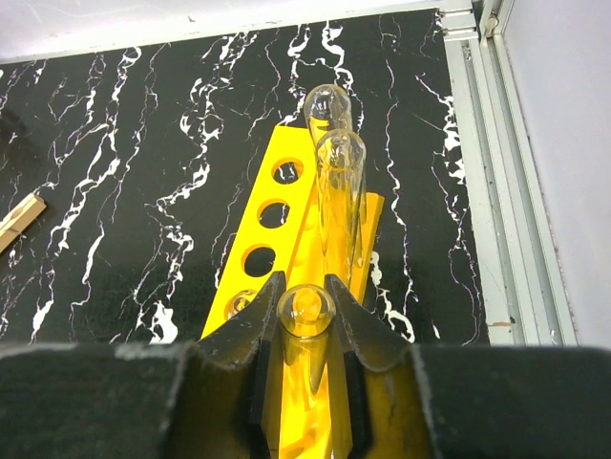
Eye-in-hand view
Hey, which is nearer the camera, the point at [163, 32] or the point at [154, 269]? Use a full sentence. Looking at the point at [163, 32] and the point at [154, 269], what sits nearer the lens is the point at [154, 269].
From the point at [105, 207], how far is the point at [154, 269]? Use a full sentence. The distance of the point at [105, 207] from the point at [154, 269] is about 0.096 m.
Report the depth value at the point at [105, 207]. Use a full sentence. Seen from the camera, the point at [105, 207] lies at a depth of 0.378 m.
